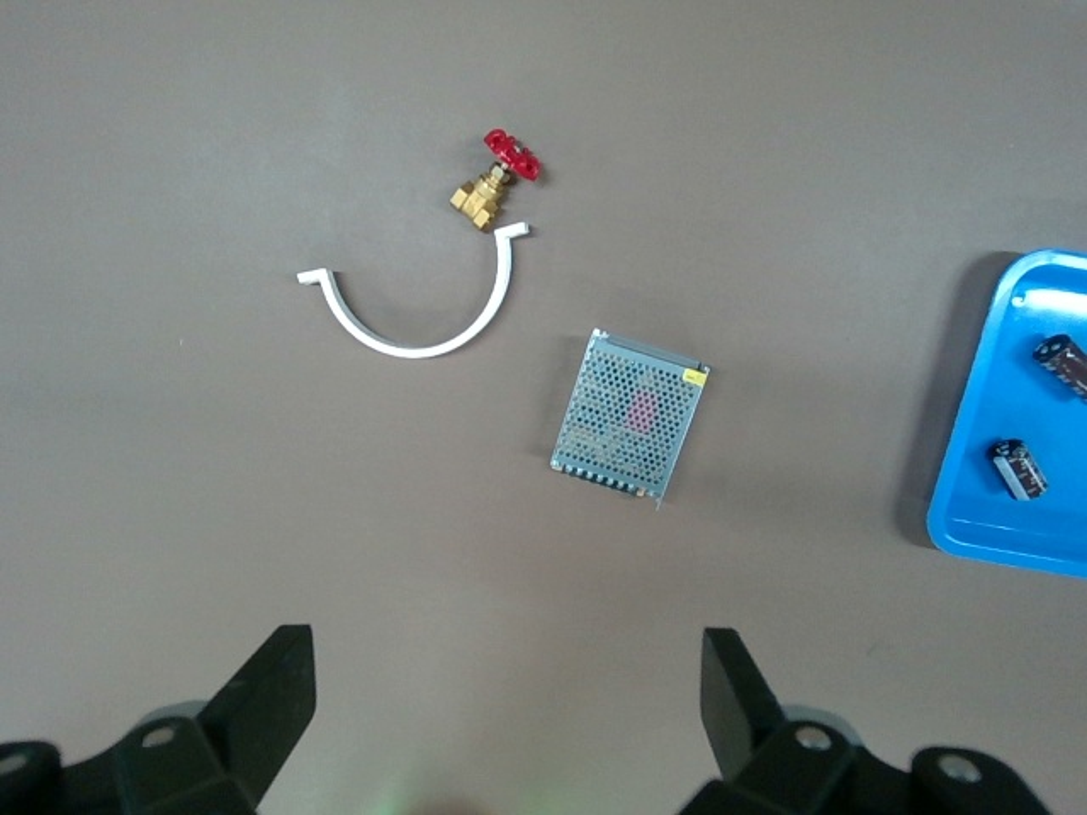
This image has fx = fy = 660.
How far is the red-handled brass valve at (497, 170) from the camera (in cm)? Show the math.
Physical size ≈ 7.1 cm
Edges: (461, 211), (522, 144)
Size in pixels = sqrt((522 - 461)^2 + (211 - 144)^2) = 91 px
Distance = focal length * physical size / size in pixels = 660 * 7.1 / 91 = 51.5 cm
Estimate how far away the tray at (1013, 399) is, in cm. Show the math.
Physical size ≈ 25.1 cm
Edges: (1007, 272), (1007, 564)
Size in pixels = 564 - 272 = 292 px
Distance = focal length * physical size / size in pixels = 660 * 25.1 / 292 = 56.7 cm
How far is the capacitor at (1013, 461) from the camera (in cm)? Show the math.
Physical size ≈ 5.4 cm
Edges: (1002, 442), (1035, 497)
Size in pixels = sqrt((1035 - 1002)^2 + (497 - 442)^2) = 64 px
Distance = focal length * physical size / size in pixels = 660 * 5.4 / 64 = 55.7 cm
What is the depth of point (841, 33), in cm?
51.6
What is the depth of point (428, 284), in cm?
57.1
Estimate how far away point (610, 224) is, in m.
0.55
